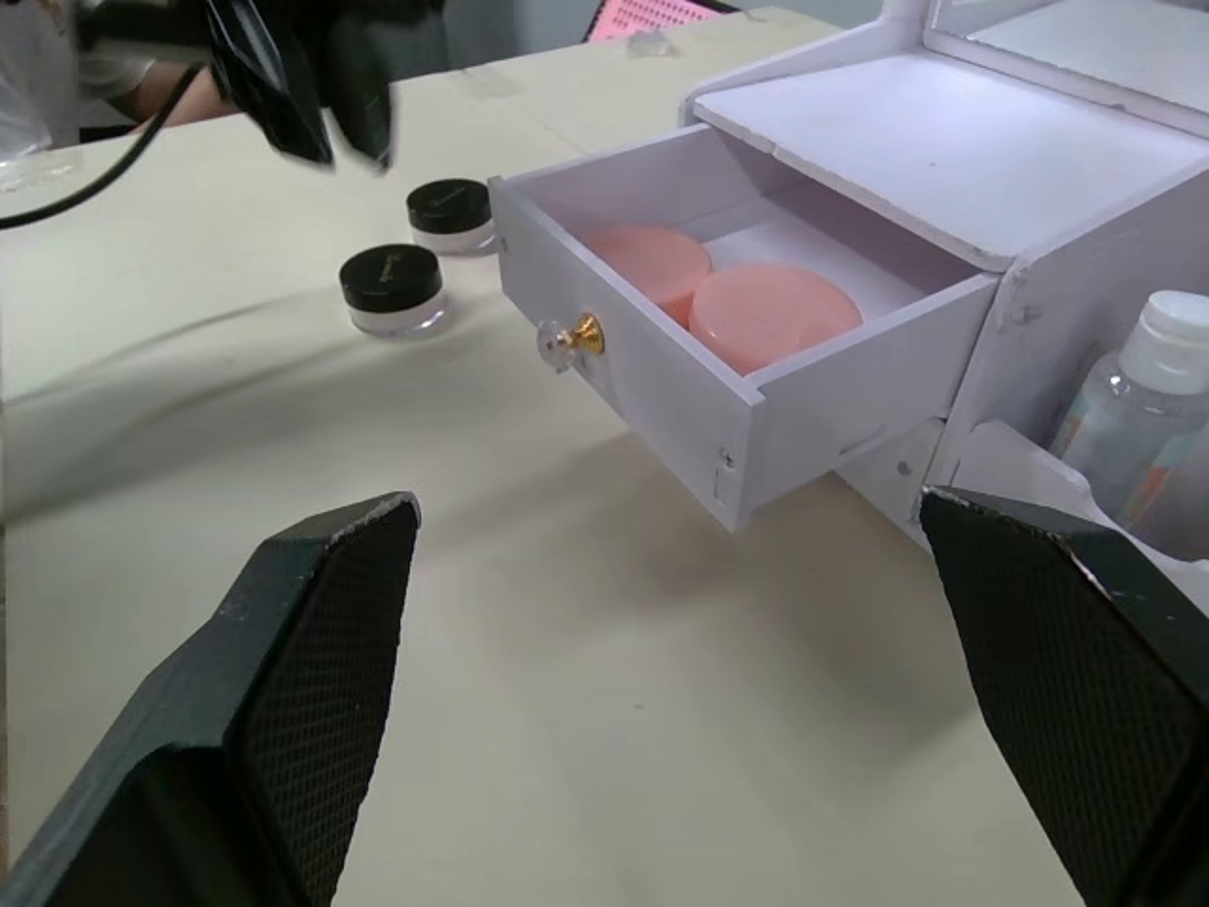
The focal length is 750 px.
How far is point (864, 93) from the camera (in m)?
0.293
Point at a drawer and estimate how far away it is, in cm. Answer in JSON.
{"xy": [741, 439], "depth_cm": 17.6}
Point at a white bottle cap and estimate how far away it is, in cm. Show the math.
Location: (1164, 358)
Edges: (1164, 291), (1164, 392)
Size in the image = 392 - 291 = 101 px
Actual size: about 2.6 cm
Depth = focal length * actual size / size in the image = 750 * 2.6 / 101 = 19.3 cm
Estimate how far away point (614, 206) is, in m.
0.280
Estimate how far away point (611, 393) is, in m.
0.233
